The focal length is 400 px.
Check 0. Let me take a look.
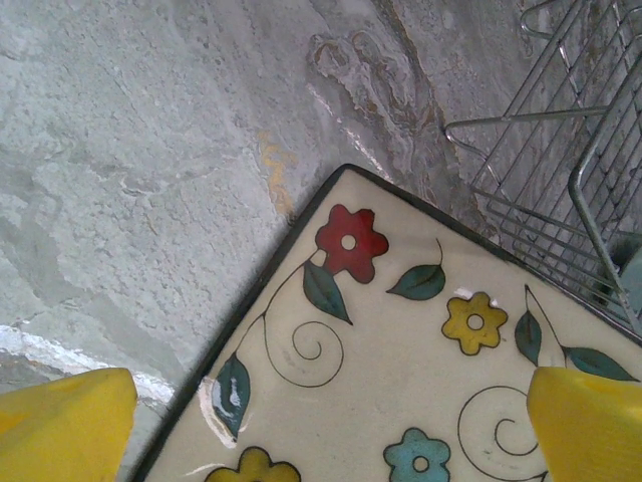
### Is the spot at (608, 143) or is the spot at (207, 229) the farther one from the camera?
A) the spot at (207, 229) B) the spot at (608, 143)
B) the spot at (608, 143)

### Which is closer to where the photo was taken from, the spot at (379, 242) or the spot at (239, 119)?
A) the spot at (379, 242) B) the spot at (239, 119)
B) the spot at (239, 119)

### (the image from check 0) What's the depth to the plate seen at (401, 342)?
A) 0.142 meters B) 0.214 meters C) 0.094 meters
B) 0.214 meters

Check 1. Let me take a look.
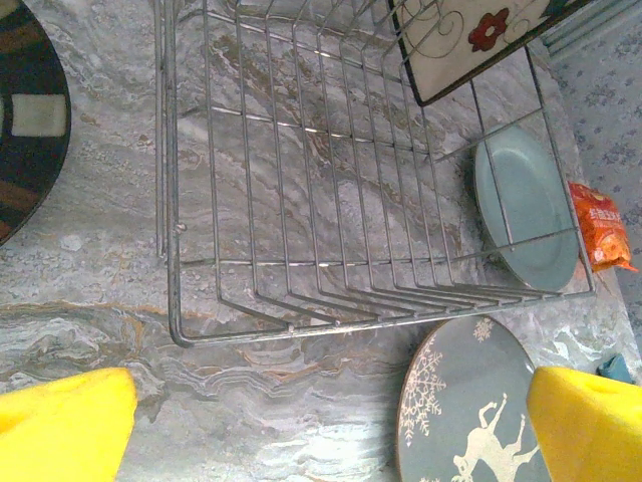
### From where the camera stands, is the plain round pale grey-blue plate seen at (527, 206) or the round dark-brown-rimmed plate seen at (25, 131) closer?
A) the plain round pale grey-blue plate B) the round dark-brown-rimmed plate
B) the round dark-brown-rimmed plate

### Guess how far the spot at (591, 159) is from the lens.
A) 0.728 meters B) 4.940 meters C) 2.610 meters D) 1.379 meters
A) 0.728 meters

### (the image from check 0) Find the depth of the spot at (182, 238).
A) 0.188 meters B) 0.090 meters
A) 0.188 meters

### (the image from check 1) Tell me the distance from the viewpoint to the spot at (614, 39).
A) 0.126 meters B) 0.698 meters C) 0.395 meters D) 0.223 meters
B) 0.698 meters

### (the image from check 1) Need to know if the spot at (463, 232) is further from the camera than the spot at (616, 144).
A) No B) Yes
A) No

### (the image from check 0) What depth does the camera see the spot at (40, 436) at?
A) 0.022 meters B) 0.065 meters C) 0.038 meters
B) 0.065 meters

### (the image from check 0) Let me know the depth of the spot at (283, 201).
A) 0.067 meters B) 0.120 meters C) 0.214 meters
C) 0.214 meters

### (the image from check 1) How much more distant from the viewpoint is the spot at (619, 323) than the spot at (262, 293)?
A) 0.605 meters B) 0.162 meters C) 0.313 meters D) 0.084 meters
C) 0.313 meters

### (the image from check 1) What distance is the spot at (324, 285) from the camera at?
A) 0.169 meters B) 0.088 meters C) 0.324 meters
C) 0.324 meters

